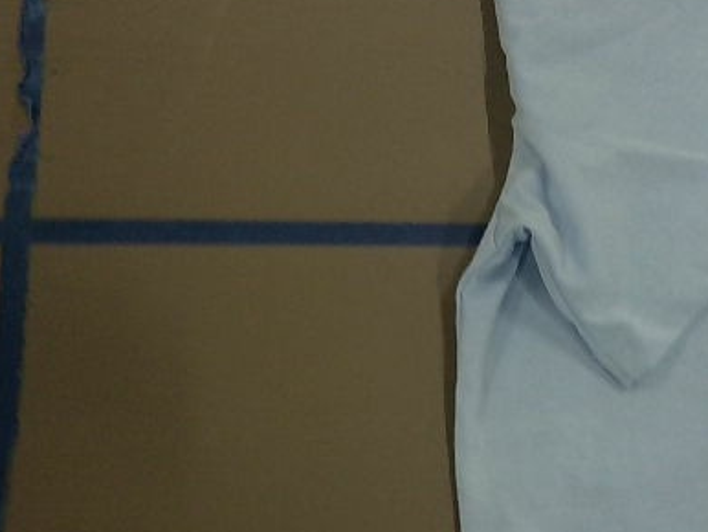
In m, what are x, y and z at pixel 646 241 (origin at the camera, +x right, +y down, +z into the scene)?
(0.121, -0.010, 0.345)

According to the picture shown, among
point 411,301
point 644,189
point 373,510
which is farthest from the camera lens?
point 644,189

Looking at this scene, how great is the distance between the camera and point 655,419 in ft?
1.078

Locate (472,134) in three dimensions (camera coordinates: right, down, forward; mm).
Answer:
(49, -55, 353)

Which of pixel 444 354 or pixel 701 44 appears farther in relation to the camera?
pixel 701 44

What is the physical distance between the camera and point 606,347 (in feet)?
1.076

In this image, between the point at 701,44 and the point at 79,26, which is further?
the point at 701,44

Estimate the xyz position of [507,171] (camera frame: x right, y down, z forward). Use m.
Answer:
(0.064, -0.039, 0.351)

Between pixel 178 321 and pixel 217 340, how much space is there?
1.5cm

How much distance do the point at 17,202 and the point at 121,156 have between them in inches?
1.57

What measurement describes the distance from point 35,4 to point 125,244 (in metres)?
0.102

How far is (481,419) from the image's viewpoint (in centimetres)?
31.9

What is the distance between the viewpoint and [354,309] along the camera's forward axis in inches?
12.84

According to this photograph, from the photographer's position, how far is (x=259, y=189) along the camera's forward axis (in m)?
0.334

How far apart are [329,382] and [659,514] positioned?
5.41 inches

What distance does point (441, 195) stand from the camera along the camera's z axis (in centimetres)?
34.4

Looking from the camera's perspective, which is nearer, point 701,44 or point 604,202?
point 604,202

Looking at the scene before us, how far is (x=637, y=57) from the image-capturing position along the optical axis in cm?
37.3

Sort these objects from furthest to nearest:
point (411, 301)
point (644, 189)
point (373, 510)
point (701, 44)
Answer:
point (701, 44) → point (644, 189) → point (411, 301) → point (373, 510)

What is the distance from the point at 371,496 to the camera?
12.13 inches

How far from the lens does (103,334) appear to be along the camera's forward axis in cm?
31.2

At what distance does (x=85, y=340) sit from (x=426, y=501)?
0.135 metres

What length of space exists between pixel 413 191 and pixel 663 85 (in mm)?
128
